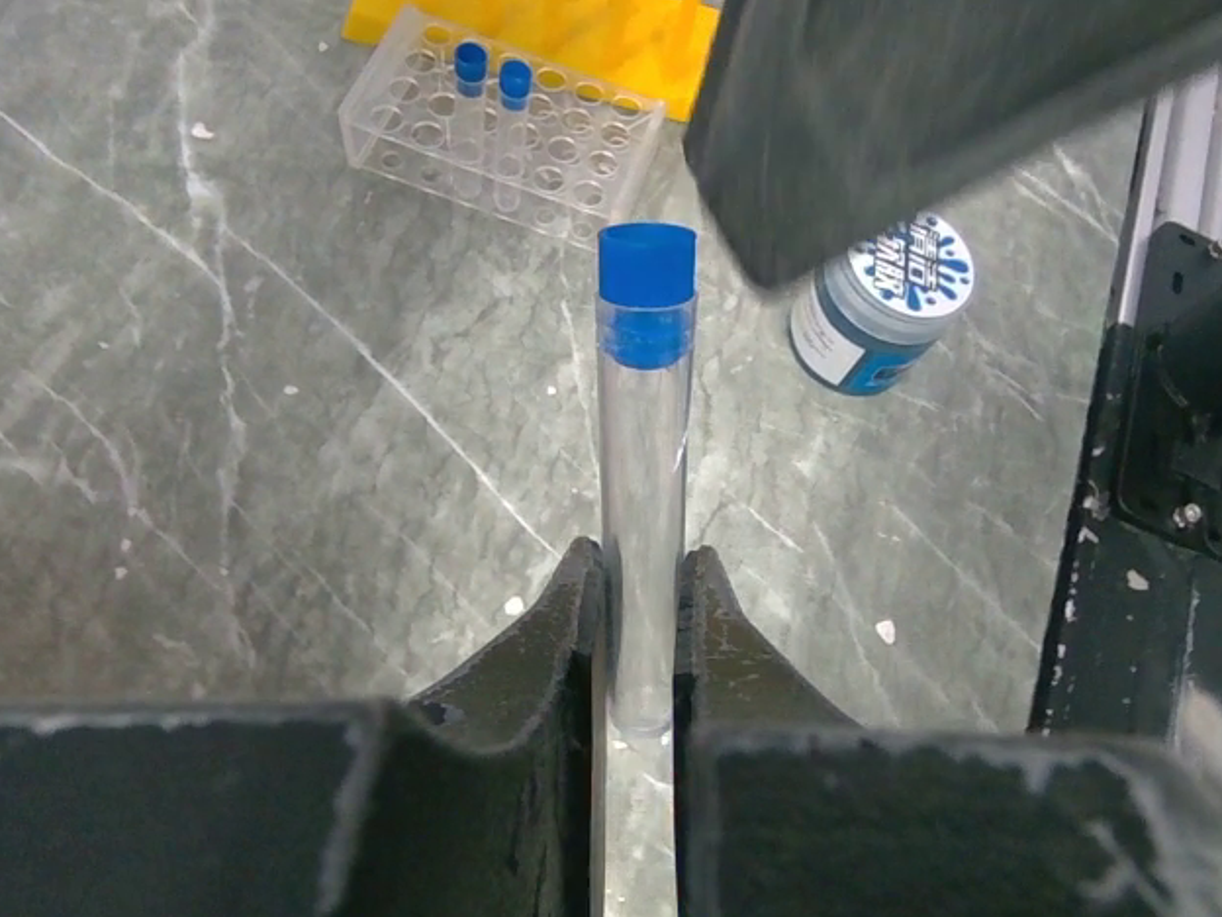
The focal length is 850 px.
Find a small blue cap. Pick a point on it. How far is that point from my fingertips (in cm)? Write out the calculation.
Where the fingertips would meet: at (656, 563), depth: about 14.9 cm
Small blue cap: at (643, 247), depth: about 10.3 cm
Forward = object depth - fingertip depth = 10.3 - 14.9 = -4.6 cm
Right of the fingertips: about 0.0 cm
Down from the fingertips: about -4.4 cm
Distance = sqrt(forward^2 + right^2 + down^2) = sqrt((-4.6)^2 + 0.0^2 + (-4.4)^2) = 6.4 cm
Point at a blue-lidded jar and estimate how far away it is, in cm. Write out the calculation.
Position in the image: (874, 312)
Edge pixels: (809, 373), (952, 230)
Size in pixels = sqrt((952 - 809)^2 + (373 - 230)^2) = 202 px
Actual size: about 8.9 cm
Distance from the camera = focal length * actual size / size in pixels = 850 * 8.9 / 202 = 37.5 cm
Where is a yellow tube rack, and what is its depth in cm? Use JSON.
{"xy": [627, 36], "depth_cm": 44.7}
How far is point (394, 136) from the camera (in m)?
0.372
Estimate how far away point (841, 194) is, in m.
0.069
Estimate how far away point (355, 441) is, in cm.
35.0
